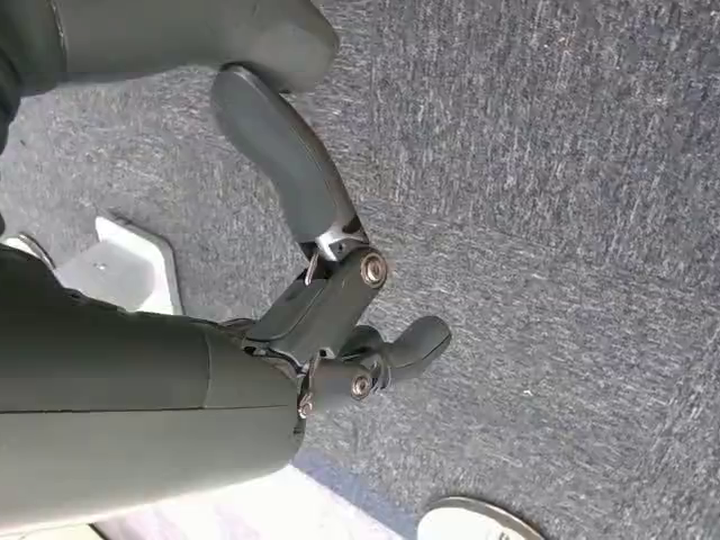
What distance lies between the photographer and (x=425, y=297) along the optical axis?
793 millimetres

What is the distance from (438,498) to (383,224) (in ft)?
1.967

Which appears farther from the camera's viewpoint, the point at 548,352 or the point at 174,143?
the point at 174,143

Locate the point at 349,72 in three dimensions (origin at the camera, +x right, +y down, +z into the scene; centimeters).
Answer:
(-1.5, -28.2, 69.5)

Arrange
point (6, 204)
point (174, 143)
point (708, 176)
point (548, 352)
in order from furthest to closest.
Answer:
point (6, 204) > point (174, 143) > point (548, 352) > point (708, 176)

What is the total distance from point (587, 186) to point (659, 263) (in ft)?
0.406

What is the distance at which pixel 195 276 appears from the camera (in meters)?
1.167

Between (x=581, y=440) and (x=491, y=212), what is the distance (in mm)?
384

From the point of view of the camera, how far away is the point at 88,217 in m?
1.340

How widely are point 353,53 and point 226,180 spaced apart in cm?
40.0

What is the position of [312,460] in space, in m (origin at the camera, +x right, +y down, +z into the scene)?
(-0.118, 0.472, 1.196)

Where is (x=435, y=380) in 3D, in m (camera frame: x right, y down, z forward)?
(0.134, 0.195, 0.859)

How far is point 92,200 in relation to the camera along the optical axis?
1.288 metres

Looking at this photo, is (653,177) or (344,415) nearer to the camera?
(653,177)

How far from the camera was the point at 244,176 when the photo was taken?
0.926 meters

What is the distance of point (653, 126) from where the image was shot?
52.1cm

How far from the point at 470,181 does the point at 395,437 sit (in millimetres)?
567

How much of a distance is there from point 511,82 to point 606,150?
0.135 metres

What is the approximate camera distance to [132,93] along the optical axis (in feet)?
3.293

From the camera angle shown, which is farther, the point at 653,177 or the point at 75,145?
the point at 75,145

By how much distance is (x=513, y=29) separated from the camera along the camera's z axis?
0.555 meters

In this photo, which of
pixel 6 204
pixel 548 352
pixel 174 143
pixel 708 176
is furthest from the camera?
pixel 6 204

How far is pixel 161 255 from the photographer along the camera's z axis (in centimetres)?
116.8
